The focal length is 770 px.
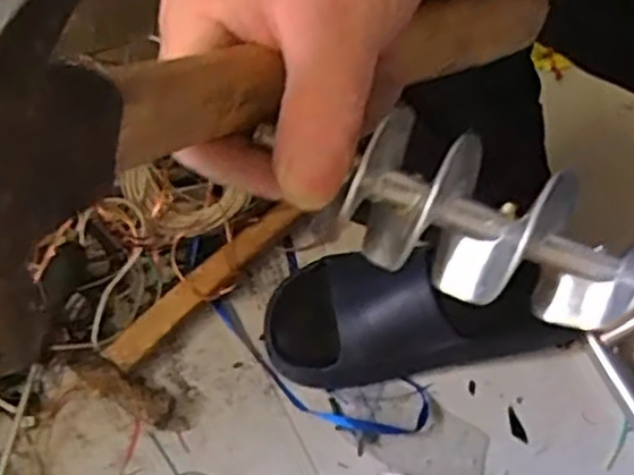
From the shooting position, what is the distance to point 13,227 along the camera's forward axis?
0.191 meters

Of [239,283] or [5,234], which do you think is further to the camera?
[239,283]

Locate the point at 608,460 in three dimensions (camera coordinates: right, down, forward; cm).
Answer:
(23.7, 18.4, 66.2)

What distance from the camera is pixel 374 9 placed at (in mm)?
238

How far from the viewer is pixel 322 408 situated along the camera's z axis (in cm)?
64.6

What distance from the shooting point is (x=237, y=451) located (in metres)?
0.619

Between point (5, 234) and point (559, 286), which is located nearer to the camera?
point (5, 234)

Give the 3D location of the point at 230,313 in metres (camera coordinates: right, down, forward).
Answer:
(-0.075, 0.066, 0.660)

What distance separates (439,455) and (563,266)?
42.7 centimetres

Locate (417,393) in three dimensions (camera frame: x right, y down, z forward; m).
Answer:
(0.084, 0.133, 0.666)

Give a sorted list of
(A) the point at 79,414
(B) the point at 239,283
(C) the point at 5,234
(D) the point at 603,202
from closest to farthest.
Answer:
1. (C) the point at 5,234
2. (A) the point at 79,414
3. (B) the point at 239,283
4. (D) the point at 603,202

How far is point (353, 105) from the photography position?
23.3 centimetres

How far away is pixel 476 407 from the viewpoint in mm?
672

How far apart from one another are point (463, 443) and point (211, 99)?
0.497 metres

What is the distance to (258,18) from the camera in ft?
0.807

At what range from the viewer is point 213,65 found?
22.9 centimetres

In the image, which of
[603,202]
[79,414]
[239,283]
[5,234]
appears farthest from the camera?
[603,202]

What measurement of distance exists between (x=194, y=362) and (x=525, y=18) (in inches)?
15.57

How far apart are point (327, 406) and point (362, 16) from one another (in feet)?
1.512

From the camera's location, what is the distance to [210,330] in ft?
2.136

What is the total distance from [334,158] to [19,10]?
10.5cm

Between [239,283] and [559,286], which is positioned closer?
[559,286]

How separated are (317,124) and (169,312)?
43.9cm
